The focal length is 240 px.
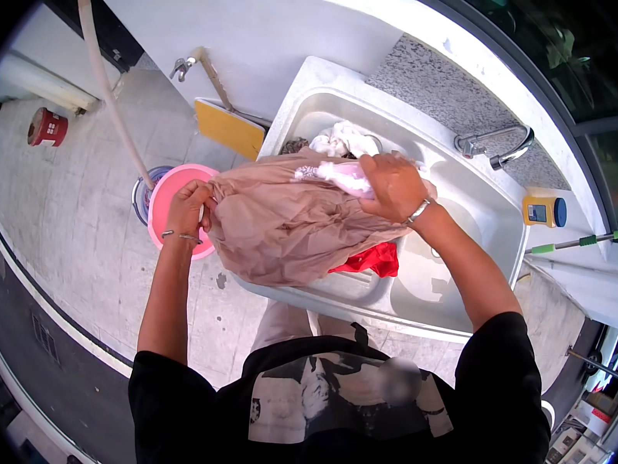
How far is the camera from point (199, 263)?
48.31 inches

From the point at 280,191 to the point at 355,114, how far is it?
0.968 feet

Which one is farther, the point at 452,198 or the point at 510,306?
the point at 452,198

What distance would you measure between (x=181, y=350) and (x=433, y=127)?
27.74 inches

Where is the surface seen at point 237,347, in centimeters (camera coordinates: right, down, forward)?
(-45.5, 71.0, 131.0)

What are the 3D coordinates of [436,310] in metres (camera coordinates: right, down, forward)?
(0.406, 0.246, 0.647)

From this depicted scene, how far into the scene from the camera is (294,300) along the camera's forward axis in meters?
0.487

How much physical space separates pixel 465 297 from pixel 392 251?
0.260 metres

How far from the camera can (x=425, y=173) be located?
20.18 inches

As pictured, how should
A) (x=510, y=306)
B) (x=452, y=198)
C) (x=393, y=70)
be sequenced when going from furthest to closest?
(x=452, y=198) > (x=393, y=70) > (x=510, y=306)

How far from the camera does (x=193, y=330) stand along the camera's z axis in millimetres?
1278

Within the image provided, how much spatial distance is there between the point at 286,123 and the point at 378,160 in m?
0.224

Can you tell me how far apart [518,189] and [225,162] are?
1.312 meters

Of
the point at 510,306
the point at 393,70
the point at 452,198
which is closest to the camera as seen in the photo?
the point at 510,306

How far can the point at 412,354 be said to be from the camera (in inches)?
57.06

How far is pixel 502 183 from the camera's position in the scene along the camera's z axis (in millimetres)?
524

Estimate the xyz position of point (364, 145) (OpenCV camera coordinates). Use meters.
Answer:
(0.121, -0.193, 0.495)

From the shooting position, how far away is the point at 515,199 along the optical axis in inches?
21.14

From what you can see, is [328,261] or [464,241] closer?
[464,241]

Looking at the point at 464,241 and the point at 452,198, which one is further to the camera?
the point at 452,198

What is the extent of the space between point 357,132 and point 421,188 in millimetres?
248

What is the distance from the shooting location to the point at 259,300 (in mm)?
1296

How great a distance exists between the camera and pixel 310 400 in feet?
0.669
